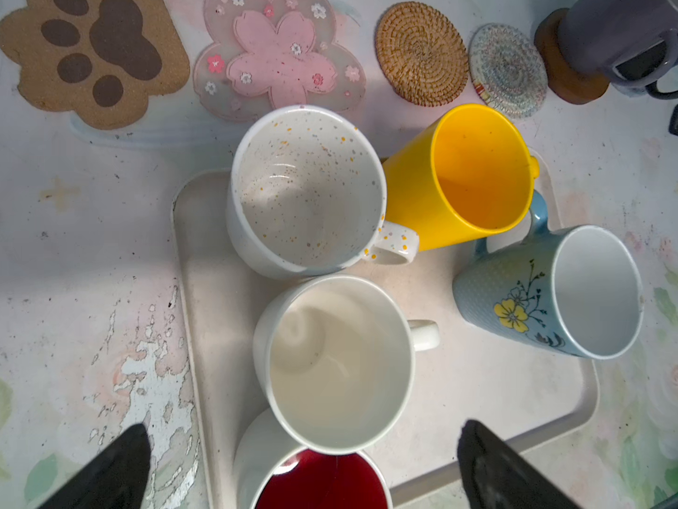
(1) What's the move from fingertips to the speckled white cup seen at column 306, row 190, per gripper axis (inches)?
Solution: 0.0 inches to the right / 0.3 inches up / 7.5 inches forward
